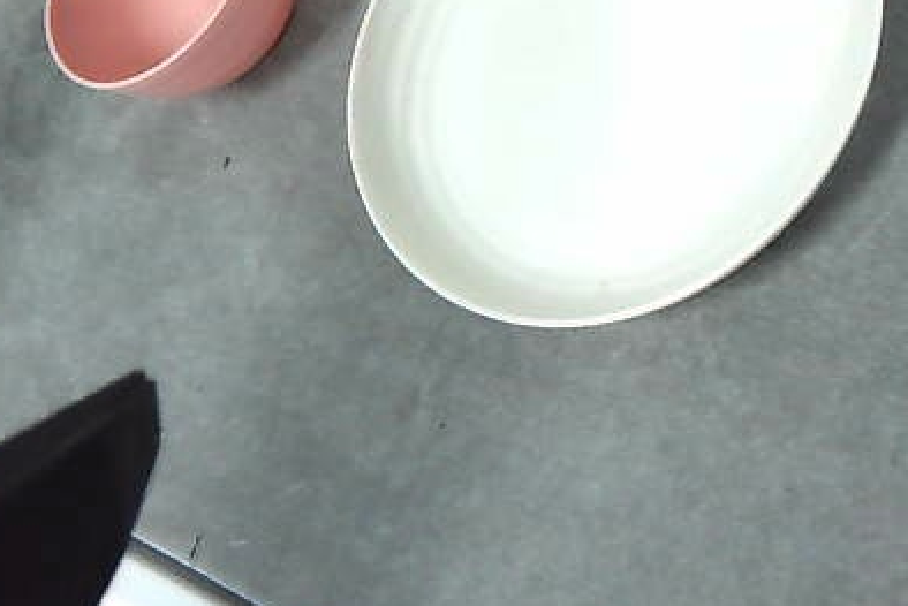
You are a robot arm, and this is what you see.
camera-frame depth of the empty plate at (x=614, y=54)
From the lens, the empty plate at (x=614, y=54) is about 37.3 centimetres away.

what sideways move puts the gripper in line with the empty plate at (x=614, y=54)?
Taken left-right from the claw, the empty plate at (x=614, y=54) is located 2.7 centimetres to the right.

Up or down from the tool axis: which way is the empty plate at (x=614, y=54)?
For pointing at the empty plate at (x=614, y=54), the required vertical shift in the gripper's own frame is down.

